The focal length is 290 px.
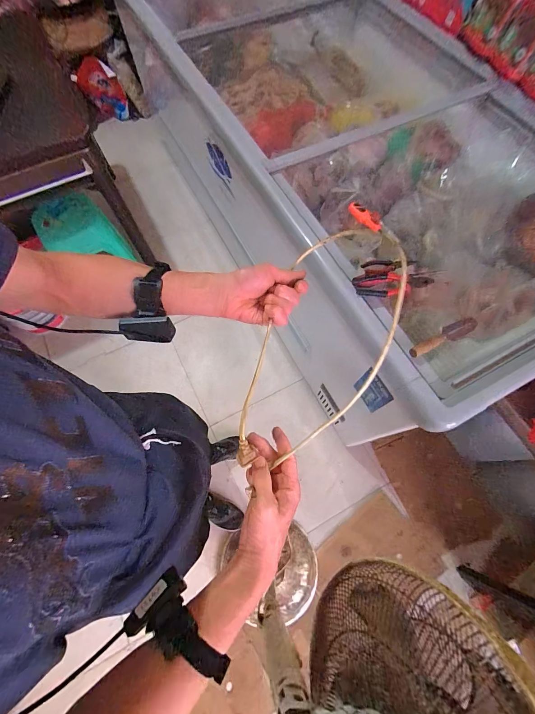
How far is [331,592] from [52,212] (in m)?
1.573

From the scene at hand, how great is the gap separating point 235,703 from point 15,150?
2.058 metres

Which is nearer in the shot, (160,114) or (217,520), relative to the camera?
(217,520)

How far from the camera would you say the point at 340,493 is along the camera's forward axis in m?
1.240

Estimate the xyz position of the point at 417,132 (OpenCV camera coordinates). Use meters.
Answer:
(0.528, -0.789, 1.025)

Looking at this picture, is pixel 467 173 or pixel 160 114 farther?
pixel 160 114

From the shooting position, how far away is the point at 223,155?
1.021 m

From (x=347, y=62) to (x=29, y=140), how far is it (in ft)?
4.152

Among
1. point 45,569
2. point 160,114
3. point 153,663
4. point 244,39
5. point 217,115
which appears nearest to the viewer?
point 45,569

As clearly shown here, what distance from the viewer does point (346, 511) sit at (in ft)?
3.914

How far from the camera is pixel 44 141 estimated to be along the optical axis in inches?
40.04

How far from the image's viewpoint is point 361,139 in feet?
3.209

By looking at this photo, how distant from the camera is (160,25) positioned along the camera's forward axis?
3.952 feet

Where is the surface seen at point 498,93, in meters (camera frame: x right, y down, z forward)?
(0.730, -0.832, 0.919)

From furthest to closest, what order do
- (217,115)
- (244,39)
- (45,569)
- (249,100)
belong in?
(244,39) → (249,100) → (217,115) → (45,569)

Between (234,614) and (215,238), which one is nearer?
(234,614)

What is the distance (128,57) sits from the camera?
1.700 m

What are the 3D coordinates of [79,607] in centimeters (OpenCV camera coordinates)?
(-16.3, 21.7, 25.2)

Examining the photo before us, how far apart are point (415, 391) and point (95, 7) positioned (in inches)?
102.37

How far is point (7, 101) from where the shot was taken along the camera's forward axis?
0.967 metres

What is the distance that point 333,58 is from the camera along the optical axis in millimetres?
1225

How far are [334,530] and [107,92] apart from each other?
2.919m

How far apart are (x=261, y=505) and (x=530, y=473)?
4.007 ft
